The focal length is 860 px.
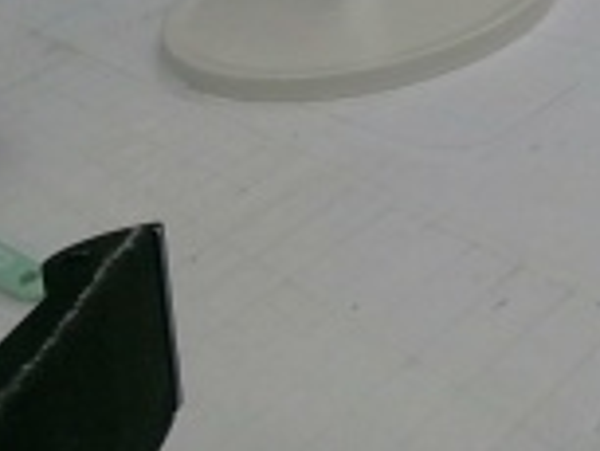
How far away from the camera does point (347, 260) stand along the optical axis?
0.28m

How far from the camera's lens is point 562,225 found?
266 millimetres

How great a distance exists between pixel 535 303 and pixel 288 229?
0.10m

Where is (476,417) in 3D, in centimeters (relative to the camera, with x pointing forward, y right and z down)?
(21.2, 4.5, 4.9)

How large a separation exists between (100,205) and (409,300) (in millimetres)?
145

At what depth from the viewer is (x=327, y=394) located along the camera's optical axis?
0.23m

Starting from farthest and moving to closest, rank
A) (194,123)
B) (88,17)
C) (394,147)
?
1. (88,17)
2. (194,123)
3. (394,147)

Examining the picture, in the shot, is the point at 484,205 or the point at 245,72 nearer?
the point at 484,205

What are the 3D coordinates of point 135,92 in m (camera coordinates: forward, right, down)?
(0.429, -0.078, -0.065)

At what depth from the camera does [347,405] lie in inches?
8.94

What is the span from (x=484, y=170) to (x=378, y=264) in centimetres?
5.9

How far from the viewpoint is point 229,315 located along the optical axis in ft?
0.89

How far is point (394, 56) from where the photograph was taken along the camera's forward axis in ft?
1.21

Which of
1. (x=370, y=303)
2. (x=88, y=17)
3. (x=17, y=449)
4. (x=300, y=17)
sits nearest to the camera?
(x=17, y=449)

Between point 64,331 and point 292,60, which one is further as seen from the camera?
point 292,60

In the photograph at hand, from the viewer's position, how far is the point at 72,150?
39.1cm

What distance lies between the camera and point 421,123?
0.34 m

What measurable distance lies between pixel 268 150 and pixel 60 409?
0.909 feet

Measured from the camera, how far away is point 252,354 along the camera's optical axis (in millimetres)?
253

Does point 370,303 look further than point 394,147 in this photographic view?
No

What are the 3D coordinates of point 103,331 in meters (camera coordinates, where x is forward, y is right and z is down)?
(0.086, -0.019, 0.010)

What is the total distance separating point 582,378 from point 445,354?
0.125 ft

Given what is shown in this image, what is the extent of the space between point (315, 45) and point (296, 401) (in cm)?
21.0
